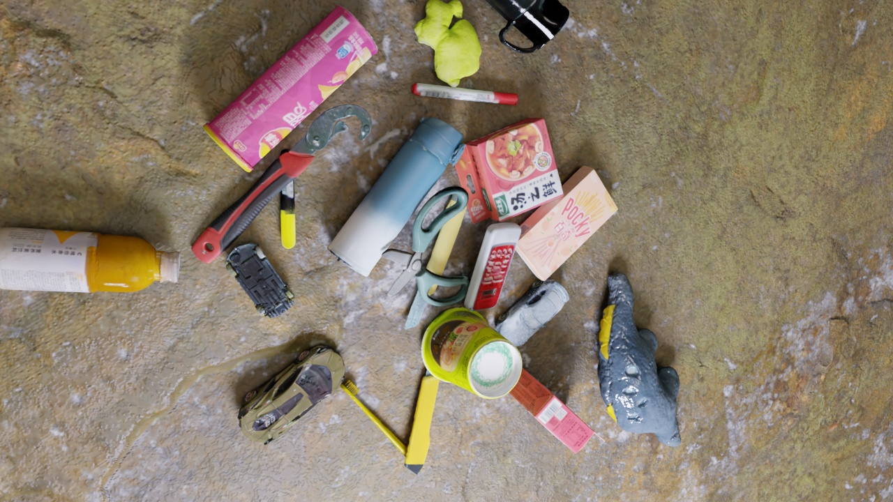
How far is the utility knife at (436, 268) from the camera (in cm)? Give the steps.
Edges: (448, 194), (421, 318)
Physical span across the view ≈ 17.5 cm
Span in the image = √((448 - 421)² + (318 - 194)²) = 127 px
Focal length ≈ 640 px
Distance from the camera = focal length · physical span / span in the image = 640 · 17.5 / 127 = 88.2 cm
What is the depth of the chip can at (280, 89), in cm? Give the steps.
Edges: (223, 150), (361, 25)
Physical span across the view ≈ 21.7 cm
Span in the image = √((361 - 223)² + (150 - 25)²) = 186 px
Distance from the camera = focal length · physical span / span in the image = 640 · 21.7 / 186 = 74.7 cm
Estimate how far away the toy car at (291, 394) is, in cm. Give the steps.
Edges: (242, 431), (339, 354)
Physical span across the view ≈ 16.5 cm
Span in the image = √((339 - 242)² + (431 - 354)²) = 124 px
Distance from the camera = focal length · physical span / span in the image = 640 · 16.5 / 124 = 85.2 cm
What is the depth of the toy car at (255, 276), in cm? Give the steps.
Edges: (236, 246), (284, 312)
Physical span across the view ≈ 10.2 cm
Span in the image = √((284 - 236)² + (312 - 246)²) = 82 px
Distance from the camera = focal length · physical span / span in the image = 640 · 10.2 / 82 = 79.6 cm
